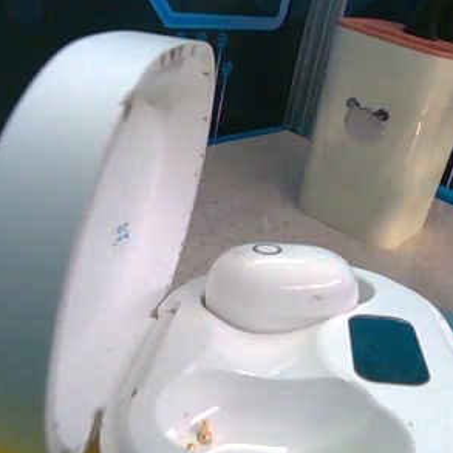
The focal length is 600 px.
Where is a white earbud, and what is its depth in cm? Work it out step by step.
Pixel: (266, 289)
Edges: (206, 288), (357, 288)
Apparent size = 357 − 206 = 151 px
Actual size ≈ 2.0 cm
Depth = focal length × actual size ÷ apparent size = 600 × 2.0 ÷ 151 = 7.9 cm
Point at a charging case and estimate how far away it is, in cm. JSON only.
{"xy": [345, 421], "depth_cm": 5.9}
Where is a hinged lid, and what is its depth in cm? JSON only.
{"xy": [91, 178], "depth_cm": 4.4}
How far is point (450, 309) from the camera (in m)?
0.52
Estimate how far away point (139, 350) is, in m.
0.07
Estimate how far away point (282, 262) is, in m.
0.08
